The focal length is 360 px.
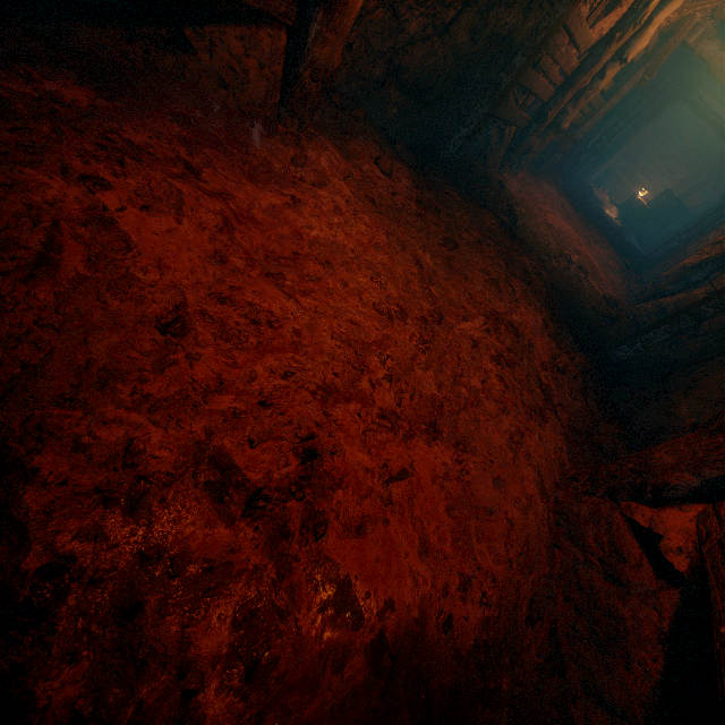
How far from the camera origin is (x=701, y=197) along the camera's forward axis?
17.5 metres

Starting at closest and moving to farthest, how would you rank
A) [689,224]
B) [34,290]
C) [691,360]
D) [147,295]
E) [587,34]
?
[34,290] < [147,295] < [691,360] < [587,34] < [689,224]

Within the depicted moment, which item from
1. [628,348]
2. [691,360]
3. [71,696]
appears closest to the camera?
[71,696]

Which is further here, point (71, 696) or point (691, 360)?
point (691, 360)

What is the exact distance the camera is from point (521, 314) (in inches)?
161

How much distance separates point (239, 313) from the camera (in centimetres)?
213

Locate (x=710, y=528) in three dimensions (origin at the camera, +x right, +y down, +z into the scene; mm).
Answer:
(1993, 950, 2074)

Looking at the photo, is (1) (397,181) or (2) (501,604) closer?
(2) (501,604)

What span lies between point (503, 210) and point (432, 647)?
6.72 meters

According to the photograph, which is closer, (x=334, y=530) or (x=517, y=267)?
(x=334, y=530)

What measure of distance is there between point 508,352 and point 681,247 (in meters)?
12.8

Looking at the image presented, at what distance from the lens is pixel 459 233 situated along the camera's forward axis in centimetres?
450

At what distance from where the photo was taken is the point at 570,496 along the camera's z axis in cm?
275

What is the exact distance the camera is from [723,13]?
24.1 feet

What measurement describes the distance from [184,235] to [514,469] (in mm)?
2761

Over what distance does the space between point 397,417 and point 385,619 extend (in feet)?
3.64

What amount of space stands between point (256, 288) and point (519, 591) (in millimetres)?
2490

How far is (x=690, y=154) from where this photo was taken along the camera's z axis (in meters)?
17.0

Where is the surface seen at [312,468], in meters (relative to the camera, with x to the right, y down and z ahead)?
(-0.24, 0.51, 1.76)

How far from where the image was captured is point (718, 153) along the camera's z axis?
16.2 m

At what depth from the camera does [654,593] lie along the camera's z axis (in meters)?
2.11

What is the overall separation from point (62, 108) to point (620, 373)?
670 cm

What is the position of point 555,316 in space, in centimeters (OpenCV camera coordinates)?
(249, -59, 467)
